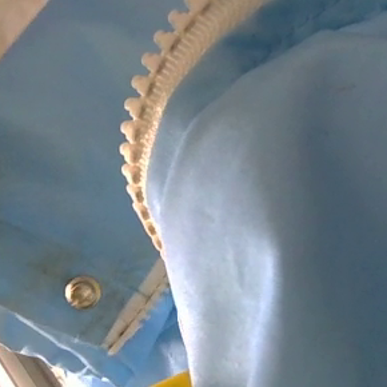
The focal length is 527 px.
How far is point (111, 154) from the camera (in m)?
0.15
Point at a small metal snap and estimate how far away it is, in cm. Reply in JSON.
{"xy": [82, 293], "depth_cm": 15.8}
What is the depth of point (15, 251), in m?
0.15
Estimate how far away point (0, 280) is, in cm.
15.3
